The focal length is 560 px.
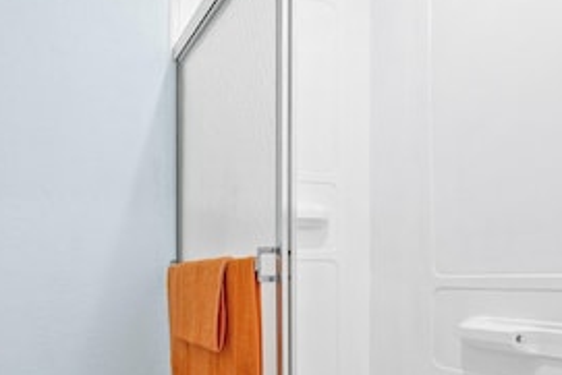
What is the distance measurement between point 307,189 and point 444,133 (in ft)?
1.40

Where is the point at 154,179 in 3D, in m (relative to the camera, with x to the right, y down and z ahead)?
(-0.38, -0.02, 1.66)

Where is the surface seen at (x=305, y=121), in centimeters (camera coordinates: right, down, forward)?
(7, -20, 192)

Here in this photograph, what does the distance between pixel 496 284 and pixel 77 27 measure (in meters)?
1.34

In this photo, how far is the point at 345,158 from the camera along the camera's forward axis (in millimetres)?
1960

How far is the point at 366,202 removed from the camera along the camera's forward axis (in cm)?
198

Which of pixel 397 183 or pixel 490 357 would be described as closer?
pixel 490 357

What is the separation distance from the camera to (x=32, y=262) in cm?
146

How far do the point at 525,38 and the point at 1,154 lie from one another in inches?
53.7

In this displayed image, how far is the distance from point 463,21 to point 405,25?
237mm

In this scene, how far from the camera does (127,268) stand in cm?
158

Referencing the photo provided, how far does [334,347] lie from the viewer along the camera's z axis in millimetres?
1845

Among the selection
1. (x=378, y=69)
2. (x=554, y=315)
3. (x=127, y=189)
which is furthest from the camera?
(x=378, y=69)

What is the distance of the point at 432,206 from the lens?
1742 mm

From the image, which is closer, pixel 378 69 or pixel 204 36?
pixel 204 36

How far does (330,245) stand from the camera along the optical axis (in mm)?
1887

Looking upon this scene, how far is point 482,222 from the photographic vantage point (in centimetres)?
159

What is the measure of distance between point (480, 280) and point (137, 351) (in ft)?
3.17

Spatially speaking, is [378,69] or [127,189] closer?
[127,189]

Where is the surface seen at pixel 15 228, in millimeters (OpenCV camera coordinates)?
(-730, 113, 1453)

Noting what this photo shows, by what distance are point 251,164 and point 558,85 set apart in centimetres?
76

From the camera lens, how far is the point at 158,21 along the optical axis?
1740mm

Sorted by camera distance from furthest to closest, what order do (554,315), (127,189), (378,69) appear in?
(378,69), (127,189), (554,315)
